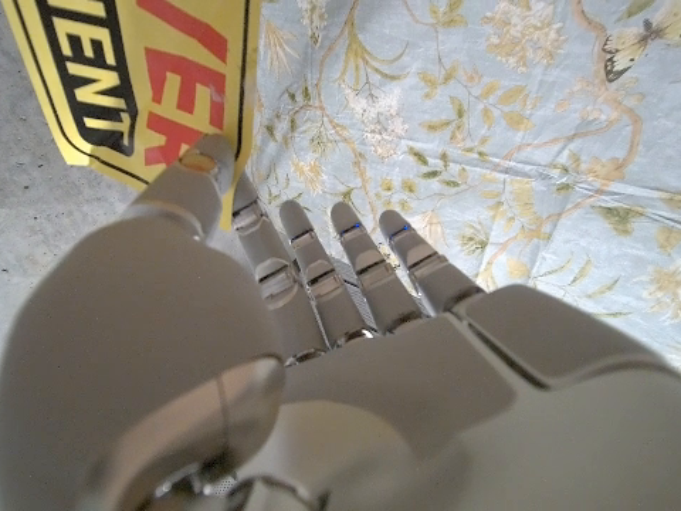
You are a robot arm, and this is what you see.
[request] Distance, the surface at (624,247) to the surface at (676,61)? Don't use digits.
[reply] twenty-two centimetres
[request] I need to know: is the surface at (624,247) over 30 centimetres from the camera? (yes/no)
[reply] yes
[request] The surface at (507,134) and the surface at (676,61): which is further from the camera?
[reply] the surface at (507,134)
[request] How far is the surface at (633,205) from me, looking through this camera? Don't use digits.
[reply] forty-five centimetres
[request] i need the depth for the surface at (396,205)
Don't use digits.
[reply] sixty-eight centimetres
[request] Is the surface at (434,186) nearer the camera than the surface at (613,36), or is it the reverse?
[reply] the surface at (613,36)
